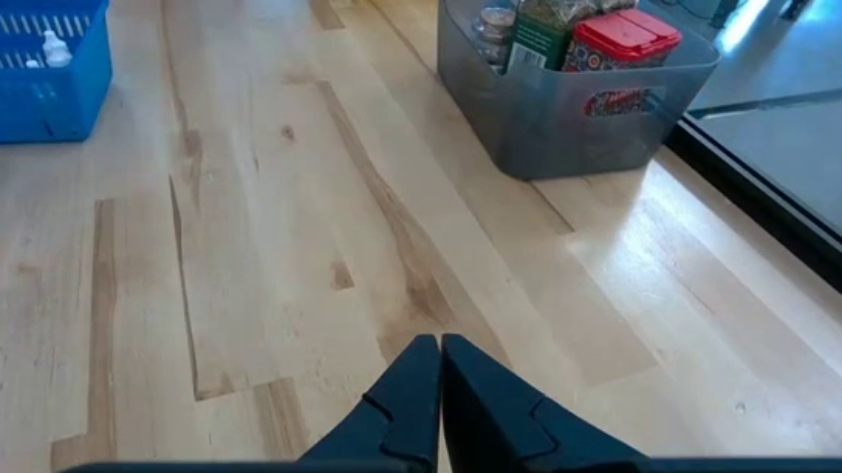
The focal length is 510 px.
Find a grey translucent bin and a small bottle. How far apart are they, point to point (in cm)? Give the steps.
Grey translucent bin: pixel (547, 141), depth ≈ 32.3 cm
Small bottle: pixel (54, 47), depth ≈ 33.9 cm
Gap in the image plane ≈ 33.7 cm
Depth gap = 33.9 - 32.3 = 1.6 cm
Distance = √(gap in the image plane² + depth gap²) = √(33.7² + 1.6²) = 33.7 cm
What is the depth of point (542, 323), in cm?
26.7
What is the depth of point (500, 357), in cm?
25.1
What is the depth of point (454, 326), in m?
0.262
